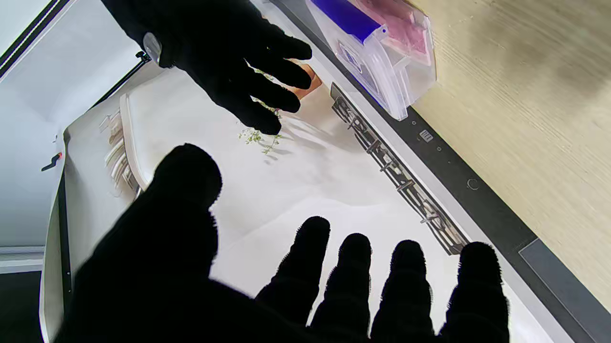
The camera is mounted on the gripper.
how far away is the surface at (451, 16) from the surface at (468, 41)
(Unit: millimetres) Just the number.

25

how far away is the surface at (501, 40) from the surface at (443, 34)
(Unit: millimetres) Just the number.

65

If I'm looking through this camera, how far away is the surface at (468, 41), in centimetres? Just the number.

21.2

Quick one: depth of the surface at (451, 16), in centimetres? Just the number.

21.2

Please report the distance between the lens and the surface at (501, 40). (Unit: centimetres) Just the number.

18.2

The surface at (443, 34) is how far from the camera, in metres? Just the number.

0.236

